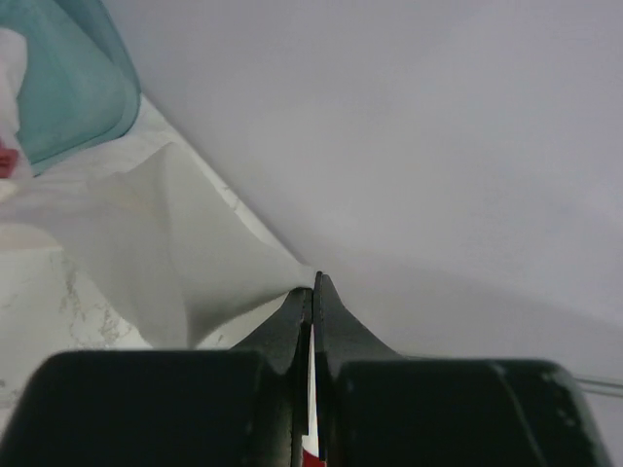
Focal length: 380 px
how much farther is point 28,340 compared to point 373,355 Roughly 356 mm.
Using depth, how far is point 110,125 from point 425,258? Looks like 510 mm.
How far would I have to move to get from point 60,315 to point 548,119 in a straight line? Roughly 589 mm in a straight line.
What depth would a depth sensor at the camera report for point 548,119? 382 mm.
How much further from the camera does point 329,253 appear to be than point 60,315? 304 mm behind.
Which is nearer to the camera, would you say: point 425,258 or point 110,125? The nearer one is point 110,125.
